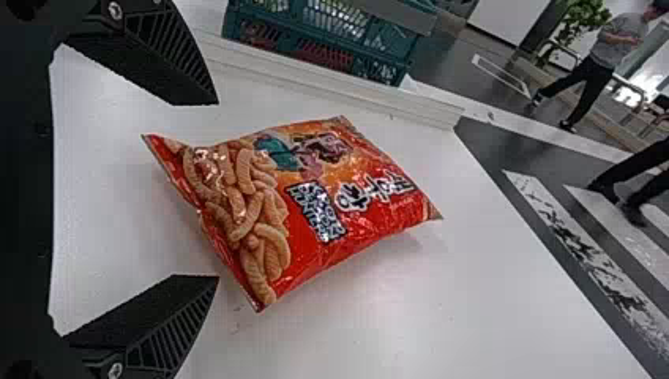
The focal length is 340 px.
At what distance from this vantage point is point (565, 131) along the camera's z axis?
4465mm

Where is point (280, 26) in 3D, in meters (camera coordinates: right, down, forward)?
(-0.085, -0.230, 0.484)

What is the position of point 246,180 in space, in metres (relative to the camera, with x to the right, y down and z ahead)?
(-0.065, -0.005, 0.241)

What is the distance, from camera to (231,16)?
479mm

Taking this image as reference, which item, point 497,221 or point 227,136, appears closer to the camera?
point 227,136

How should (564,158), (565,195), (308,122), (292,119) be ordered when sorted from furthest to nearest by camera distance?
(564,158) → (565,195) → (292,119) → (308,122)

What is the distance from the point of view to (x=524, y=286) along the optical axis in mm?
357

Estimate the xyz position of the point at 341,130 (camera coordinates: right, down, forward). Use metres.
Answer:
(0.002, -0.060, 0.358)

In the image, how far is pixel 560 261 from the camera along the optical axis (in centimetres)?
194.8

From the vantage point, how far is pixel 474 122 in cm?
325.6

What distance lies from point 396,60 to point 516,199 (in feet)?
6.941

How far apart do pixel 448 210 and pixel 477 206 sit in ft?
0.196

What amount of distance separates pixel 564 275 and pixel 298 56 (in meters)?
0.464

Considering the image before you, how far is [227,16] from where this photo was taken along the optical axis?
48.6cm

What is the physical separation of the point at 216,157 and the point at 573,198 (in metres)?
3.221

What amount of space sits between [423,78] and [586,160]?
2.037 meters

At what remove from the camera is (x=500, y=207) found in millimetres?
468

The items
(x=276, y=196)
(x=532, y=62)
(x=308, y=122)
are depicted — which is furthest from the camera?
(x=532, y=62)

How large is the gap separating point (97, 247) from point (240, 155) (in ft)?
0.360

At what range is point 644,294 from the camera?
2.029m

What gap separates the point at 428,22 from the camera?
1.720ft

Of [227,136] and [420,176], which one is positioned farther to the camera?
[420,176]

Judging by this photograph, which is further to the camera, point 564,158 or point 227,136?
point 564,158
